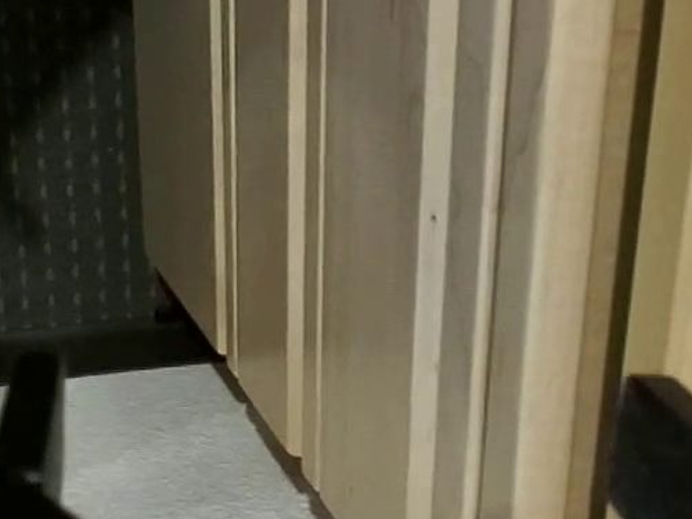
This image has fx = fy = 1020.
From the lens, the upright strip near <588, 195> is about 12.0 in away.
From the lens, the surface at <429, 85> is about 14.1 in away.
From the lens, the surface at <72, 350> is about 38.9 in away.
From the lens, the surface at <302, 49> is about 18.9 in away.
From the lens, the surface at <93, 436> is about 33.7 in away.
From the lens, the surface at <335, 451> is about 19.5 in away.
